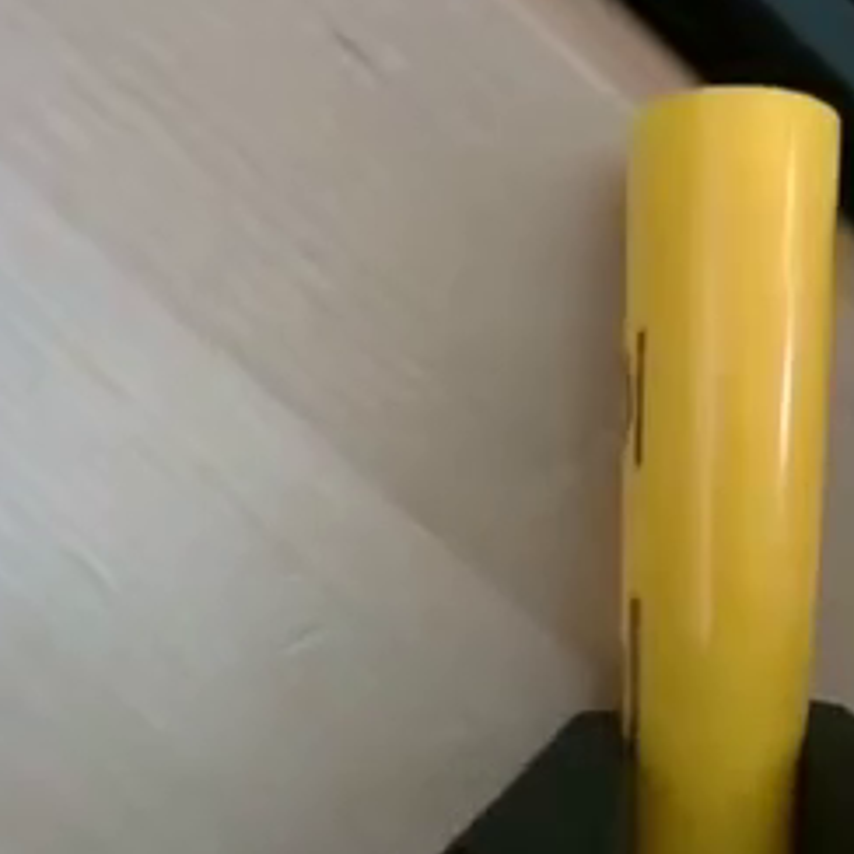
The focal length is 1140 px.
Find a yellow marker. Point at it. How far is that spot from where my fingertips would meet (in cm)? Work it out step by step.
Where the fingertips would meet: pixel (671, 765), depth ≈ 11.0 cm
Yellow marker: pixel (733, 176), depth ≈ 8.7 cm
Ahead = object depth − fingertip depth = 8.7 − 11.0 = -2.3 cm
Right of the fingertips ≈ 0.3 cm
Down from the fingertips ≈ -4.9 cm
Straight-line distance = √(ahead² + right² + down²) = √((-2.3)² + 0.3² + (-4.9)²) = 5.4 cm
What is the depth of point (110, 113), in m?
0.109
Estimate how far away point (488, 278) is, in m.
0.114
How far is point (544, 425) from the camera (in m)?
0.116
